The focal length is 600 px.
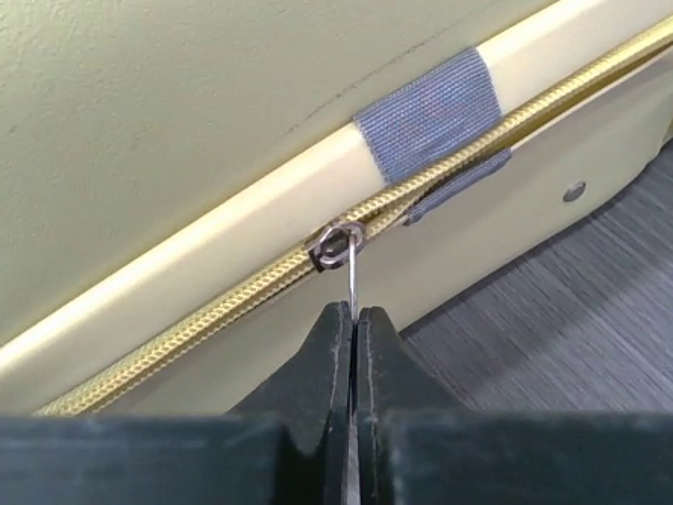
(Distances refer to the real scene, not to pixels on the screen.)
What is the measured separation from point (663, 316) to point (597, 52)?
124 mm

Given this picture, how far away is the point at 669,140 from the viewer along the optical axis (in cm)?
26.1

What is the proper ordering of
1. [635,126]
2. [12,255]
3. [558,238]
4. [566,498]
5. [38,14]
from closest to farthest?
[566,498] → [38,14] → [12,255] → [635,126] → [558,238]

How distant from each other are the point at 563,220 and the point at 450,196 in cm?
10.4

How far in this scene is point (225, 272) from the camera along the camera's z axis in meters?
0.131

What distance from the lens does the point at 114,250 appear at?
0.121 meters

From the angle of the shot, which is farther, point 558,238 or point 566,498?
point 558,238

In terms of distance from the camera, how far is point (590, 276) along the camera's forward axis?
23.9 cm

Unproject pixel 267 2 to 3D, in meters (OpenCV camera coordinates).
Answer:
(-0.012, -0.044, 0.104)

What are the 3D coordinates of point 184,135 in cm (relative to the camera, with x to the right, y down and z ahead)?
(-2.8, -2.2, 11.2)

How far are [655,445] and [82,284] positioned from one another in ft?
0.375

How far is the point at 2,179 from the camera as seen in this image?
0.344 feet

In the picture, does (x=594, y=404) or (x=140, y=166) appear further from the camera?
(x=594, y=404)

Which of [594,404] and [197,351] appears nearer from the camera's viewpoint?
[197,351]

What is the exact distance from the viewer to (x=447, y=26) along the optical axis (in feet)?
0.404

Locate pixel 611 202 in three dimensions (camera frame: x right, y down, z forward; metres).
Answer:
(0.120, -0.022, 0.254)

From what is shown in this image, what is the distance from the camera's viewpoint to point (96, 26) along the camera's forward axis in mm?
96

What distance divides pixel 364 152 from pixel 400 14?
2.9 centimetres

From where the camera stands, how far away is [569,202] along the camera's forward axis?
22.4cm

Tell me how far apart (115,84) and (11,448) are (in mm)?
81

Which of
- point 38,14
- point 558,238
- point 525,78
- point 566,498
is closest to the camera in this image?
point 566,498

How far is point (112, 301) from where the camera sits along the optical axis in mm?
125
